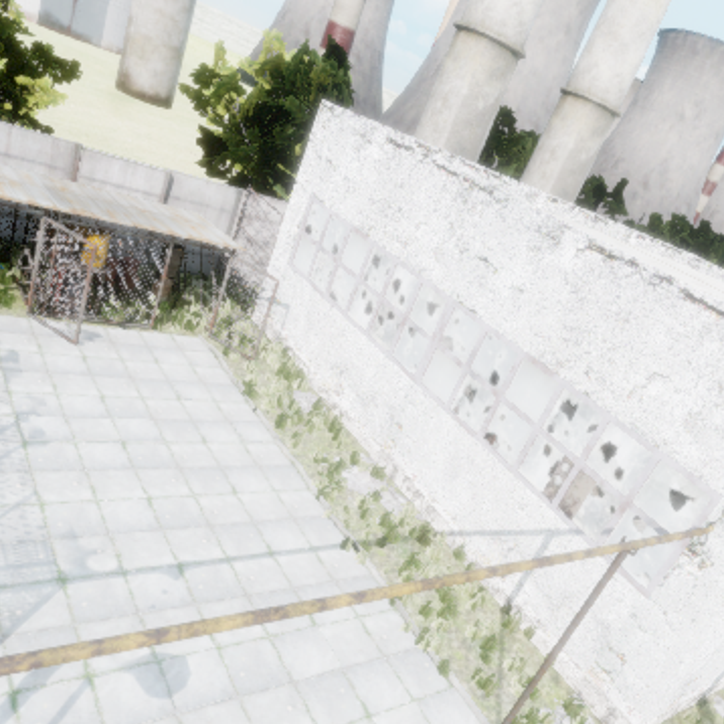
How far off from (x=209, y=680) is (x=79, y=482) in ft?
17.3

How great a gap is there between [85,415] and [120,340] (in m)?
4.45

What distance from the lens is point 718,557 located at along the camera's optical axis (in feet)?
35.2

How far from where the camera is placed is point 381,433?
721 inches

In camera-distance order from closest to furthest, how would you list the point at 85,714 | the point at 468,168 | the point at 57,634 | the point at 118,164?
the point at 85,714 < the point at 57,634 < the point at 118,164 < the point at 468,168

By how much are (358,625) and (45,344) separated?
37.2 feet

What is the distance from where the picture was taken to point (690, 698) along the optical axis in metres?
13.0

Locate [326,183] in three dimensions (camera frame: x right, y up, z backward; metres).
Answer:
(-1.08, 5.67, -21.53)

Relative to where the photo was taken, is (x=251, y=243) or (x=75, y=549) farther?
(x=251, y=243)

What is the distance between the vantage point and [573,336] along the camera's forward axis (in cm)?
1355

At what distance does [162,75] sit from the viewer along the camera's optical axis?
65.0 m

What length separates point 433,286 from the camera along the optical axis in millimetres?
17153

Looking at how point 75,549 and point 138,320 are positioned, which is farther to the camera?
point 138,320

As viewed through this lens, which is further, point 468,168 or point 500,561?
point 468,168

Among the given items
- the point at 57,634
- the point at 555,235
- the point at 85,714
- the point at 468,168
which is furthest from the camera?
the point at 468,168

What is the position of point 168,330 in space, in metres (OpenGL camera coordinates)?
(-6.13, 0.91, -21.22)

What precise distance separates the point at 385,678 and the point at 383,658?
18.2 inches

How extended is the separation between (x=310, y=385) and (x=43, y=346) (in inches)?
306

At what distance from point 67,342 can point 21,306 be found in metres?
2.15

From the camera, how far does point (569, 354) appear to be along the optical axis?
13590 millimetres

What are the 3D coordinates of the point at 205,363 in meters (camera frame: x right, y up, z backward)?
(-4.73, -0.11, -20.05)

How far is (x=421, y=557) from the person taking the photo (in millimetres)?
14991

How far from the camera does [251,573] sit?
12527mm
